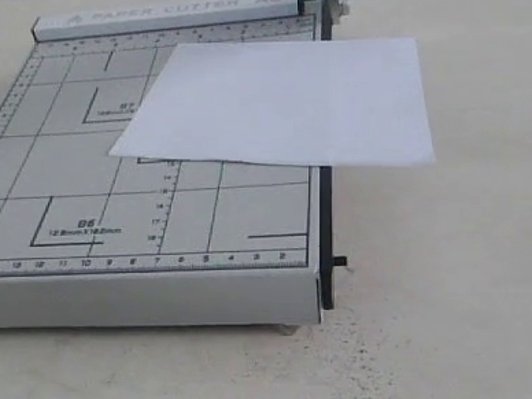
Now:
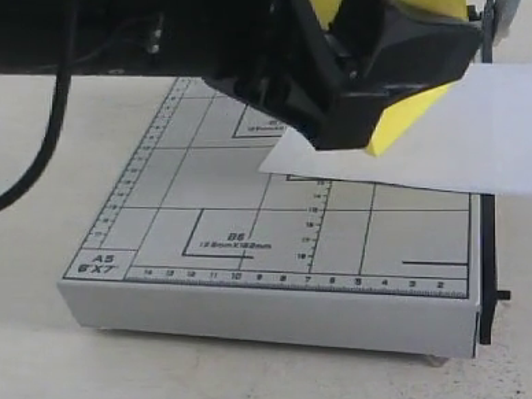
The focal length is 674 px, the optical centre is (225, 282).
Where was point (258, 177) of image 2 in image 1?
[108, 162]
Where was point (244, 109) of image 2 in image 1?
[95, 93]
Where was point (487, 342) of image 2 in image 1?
[330, 306]
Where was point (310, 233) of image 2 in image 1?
[160, 215]
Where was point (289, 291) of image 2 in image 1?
[139, 273]
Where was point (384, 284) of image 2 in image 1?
[230, 259]
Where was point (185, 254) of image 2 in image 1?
[33, 244]
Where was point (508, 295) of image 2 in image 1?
[344, 261]
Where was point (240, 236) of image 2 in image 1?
[90, 222]
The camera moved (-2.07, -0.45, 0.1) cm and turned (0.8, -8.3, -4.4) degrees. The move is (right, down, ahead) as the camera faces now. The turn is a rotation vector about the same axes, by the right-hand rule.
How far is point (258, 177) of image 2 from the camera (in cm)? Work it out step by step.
In image 1: (108, 162)
Lens distortion: small
Corrected for the turn = (108, 162) rotated by (-0.8, 8.3, 4.4) degrees = (216, 168)
Parallax in x = 216 − 258 = -42 px
Pixels from centre = 216 − 225 = -9 px
Depth = (focal length × move right − pixels from centre × move ahead) ÷ parallax = (674 × (-2.07) − (-9) × 0.1) ÷ (-42) = (-1395.18 − (-0.9)) ÷ (-42) = -1394.28 ÷ (-42) = 33.2 cm
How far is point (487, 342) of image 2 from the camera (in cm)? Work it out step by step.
In image 1: (330, 306)
Lens distortion: small
Corrected for the turn = (330, 306) rotated by (-0.8, 8.3, 4.4) degrees = (430, 329)
Parallax in x = 430 − 487 = -57 px
Pixels from centre = 430 − 225 = 205 px
Depth = (focal length × move right − pixels from centre × move ahead) ÷ parallax = (674 × (-2.07) − 205 × 0.1) ÷ (-57) = (-1395.18 − 20.5) ÷ (-57) = -1415.68 ÷ (-57) = 24.8 cm
